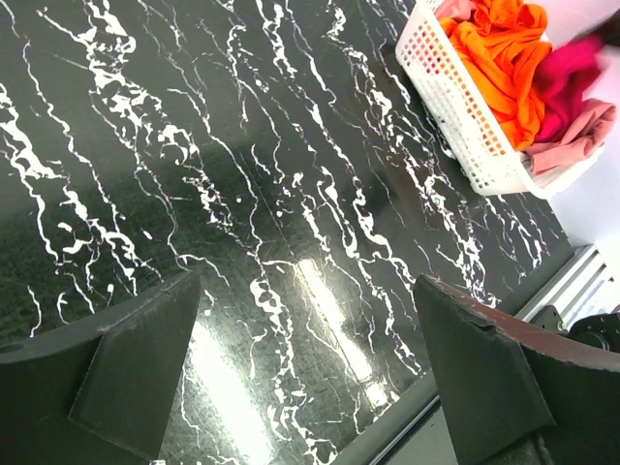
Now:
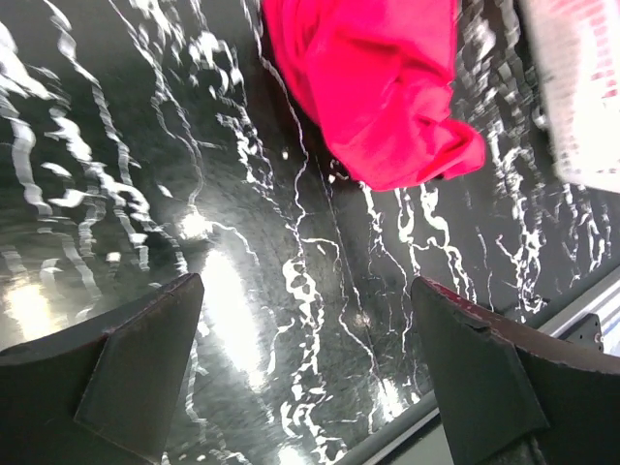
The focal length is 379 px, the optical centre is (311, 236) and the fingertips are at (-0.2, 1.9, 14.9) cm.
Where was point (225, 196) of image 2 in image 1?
[194, 234]
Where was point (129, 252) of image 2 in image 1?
[120, 284]
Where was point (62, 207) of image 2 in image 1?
[67, 254]
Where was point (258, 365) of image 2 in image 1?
[240, 372]
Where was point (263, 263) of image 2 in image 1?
[232, 284]
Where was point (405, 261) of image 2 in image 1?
[356, 273]
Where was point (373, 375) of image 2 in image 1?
[348, 376]
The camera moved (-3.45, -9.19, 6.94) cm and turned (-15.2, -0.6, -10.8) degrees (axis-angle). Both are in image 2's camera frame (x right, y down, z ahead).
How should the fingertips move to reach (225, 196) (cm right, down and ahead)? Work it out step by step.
In image 1: (194, 234)
Lens distortion: small
Corrected for the turn = (194, 234) rotated by (15.2, 0.6, 10.8) degrees = (205, 109)
Shift in y = 109 − 196 = -87 px
Pixels from centre = 109 − 236 = -127 px
Depth = (focal length × move down − pixels from centre × move ahead) / shift = (379 × (-9.19) − (-127) × 6.94) / (-87) = (-3483.01 − (-881.38)) / (-87) = -2601.63 / (-87) = 29.9 cm
Right of the camera = (x − centre x) × depth / focal length = (225 − 311) × 29.9 / 379 = -6.8 cm
Down from the camera = (y − centre y) × depth / focal length = (196 − 236) × 29.9 / 379 = -3.2 cm
From the fingertips = (right, down, depth) − fingertips = (-6.8, -3.2, 29.9) − (-0.2, 1.9, 14.9) = (-6.6, -5.1, 15.0) cm
Would the fingertips close on that exact spot? no
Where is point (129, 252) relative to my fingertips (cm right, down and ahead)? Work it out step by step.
In image 1: (120, 284)
Lens distortion: small
Corrected for the turn = (120, 284) rotated by (15.2, 0.6, 10.8) degrees = (126, 147)
Shift in y = 147 − 252 = -105 px
Pixels from centre = 147 − 236 = -89 px
Depth = (focal length × move down − pixels from centre × move ahead) / shift = (379 × (-9.19) − (-89) × 6.94) / (-105) = (-3483.01 − (-617.66)) / (-105) = -2865.35 / (-105) = 27.3 cm
Right of the camera = (x − centre x) × depth / focal length = (129 − 311) × 27.3 / 379 = -13.1 cm
Down from the camera = (y − centre y) × depth / focal length = (252 − 236) × 27.3 / 379 = 1.2 cm
From the fingertips = (right, down, depth) − fingertips = (-13.1, 1.2, 27.3) − (-0.2, 1.9, 14.9) = (-12.9, -0.7, 12.4) cm
Would the fingertips close on that exact spot? no
